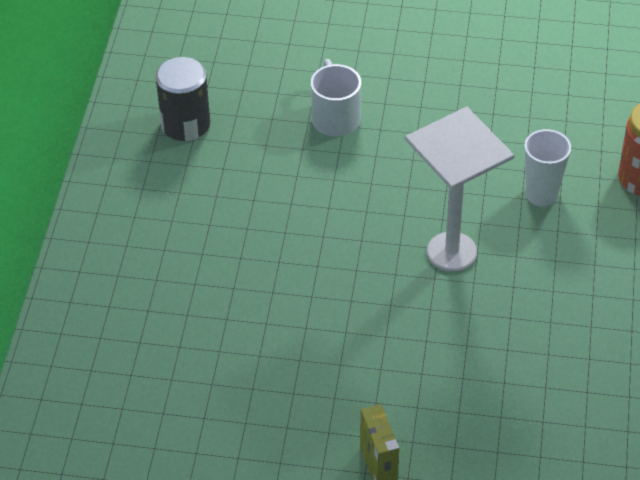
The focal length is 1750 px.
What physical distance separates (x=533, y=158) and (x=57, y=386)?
725 millimetres

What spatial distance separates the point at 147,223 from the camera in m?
2.507

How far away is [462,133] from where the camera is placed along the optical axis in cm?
230.8

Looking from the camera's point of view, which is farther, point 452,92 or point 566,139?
point 452,92

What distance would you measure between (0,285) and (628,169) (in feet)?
4.578

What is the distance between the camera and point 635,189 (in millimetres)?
2515

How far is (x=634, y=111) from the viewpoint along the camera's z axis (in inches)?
96.90

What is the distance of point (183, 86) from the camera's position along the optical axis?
8.297ft

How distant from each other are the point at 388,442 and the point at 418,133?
0.421 metres

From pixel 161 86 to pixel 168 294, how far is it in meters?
0.318

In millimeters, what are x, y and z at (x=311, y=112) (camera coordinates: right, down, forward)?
(-13, -191, 2624)

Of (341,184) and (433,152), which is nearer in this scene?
(433,152)

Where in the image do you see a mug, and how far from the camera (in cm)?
[335,99], 255.5 cm

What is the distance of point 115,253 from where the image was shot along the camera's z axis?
2.471 metres

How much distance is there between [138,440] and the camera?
2.268 m

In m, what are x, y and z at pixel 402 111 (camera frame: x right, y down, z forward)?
(0.125, -0.194, 2.645)

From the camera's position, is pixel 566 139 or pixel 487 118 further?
pixel 487 118

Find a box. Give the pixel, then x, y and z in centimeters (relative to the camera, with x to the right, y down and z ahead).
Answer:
[378,444], at (7.2, 25.2, 215.4)

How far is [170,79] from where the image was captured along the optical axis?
8.329 ft
